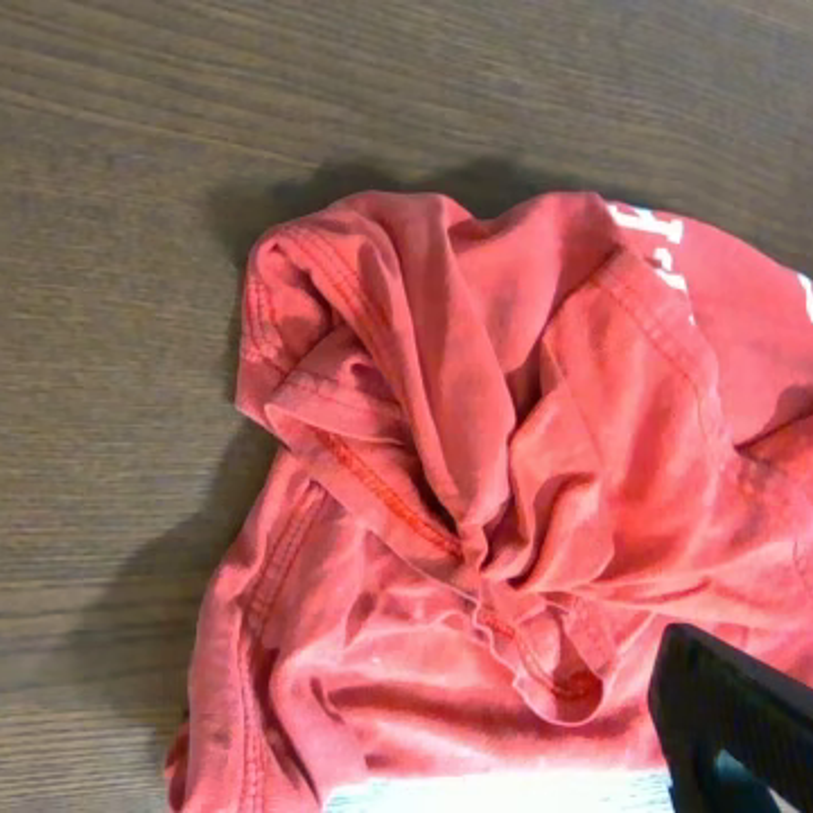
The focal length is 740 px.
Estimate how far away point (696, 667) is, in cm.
8.5
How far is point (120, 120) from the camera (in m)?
0.223
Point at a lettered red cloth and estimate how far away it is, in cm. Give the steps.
Location: (624, 439)
Edges: (595, 197), (595, 766)
Size in the image = 766 - 197 = 569 px
Real size ≈ 20.4 cm
Distance = focal length × real size / size in the image = 740 × 20.4 / 569 = 26.5 cm
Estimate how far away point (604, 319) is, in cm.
24.4
